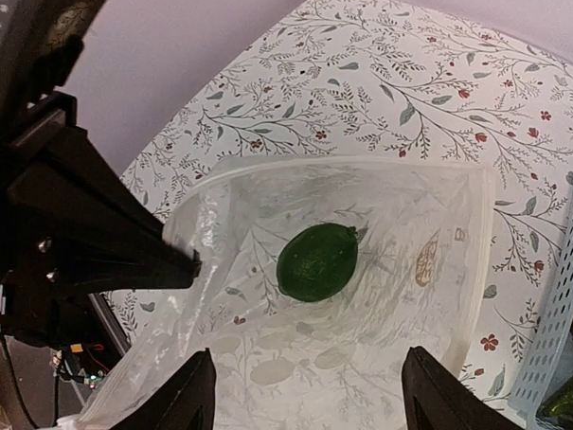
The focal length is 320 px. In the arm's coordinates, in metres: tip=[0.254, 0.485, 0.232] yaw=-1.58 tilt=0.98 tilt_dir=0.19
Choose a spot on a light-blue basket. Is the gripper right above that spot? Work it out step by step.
Light-blue basket: pixel (552, 359)
Spot straight below the gripper: (372, 363)
Gap right in the image ≈ 0.140 m
Gap up in the image ≈ -0.021 m
Image right, in the arm's axes = (cos(yaw), sin(yaw)) = (cos(-1.58), sin(-1.58)) = (-0.009, -1.000)
Image up, in the arm's axes = (-sin(yaw), cos(yaw)) = (1.000, -0.009)
Move = gap right * image right + gap up * image up = 0.140 * (-0.009, -1.000) + (-0.021) * (1.000, -0.009) = (-0.022, -0.140) m
New position = tip + move = (0.254, 0.485) + (-0.022, -0.140) = (0.232, 0.345) m
Length of the move = sqrt((-0.022)^2 + (-0.140)^2) = 0.142 m
Lined up (within 0.02 m)? 0.142 >= 0.02, so no
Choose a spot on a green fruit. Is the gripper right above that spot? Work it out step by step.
Green fruit: pixel (316, 263)
Spot straight below the gripper: (372, 363)
Gap right in the image ≈ -0.039 m
Gap up in the image ≈ 0.090 m
Image right, in the arm's axes = (cos(yaw), sin(yaw)) = (cos(-1.58), sin(-1.58)) = (-0.009, -1.000)
Image up, in the arm's axes = (-sin(yaw), cos(yaw)) = (1.000, -0.009)
Move = gap right * image right + gap up * image up = -0.039 * (-0.009, -1.000) + 0.090 * (1.000, -0.009) = (0.090, 0.038) m
New position = tip + move = (0.254, 0.485) + (0.090, 0.038) = (0.344, 0.523) m
Length of the move = sqrt(0.090^2 + 0.038^2) = 0.098 m
Lined up (within 0.02 m)? 0.098 >= 0.02, so no
